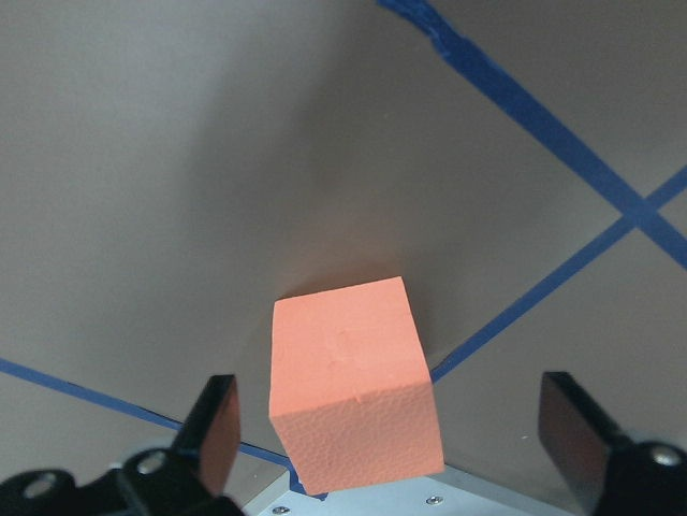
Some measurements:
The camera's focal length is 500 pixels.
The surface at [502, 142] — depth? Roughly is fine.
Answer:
Close to 19 cm.
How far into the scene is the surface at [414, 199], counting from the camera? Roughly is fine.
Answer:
Roughly 21 cm from the viewpoint.
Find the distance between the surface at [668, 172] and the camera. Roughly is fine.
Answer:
That's 21 cm.
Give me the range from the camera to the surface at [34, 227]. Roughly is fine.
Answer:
About 20 cm.
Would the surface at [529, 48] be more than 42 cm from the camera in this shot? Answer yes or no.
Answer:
no
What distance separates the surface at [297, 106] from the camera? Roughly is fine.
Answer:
Around 18 cm.
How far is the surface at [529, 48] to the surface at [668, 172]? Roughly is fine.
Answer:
roughly 9 cm
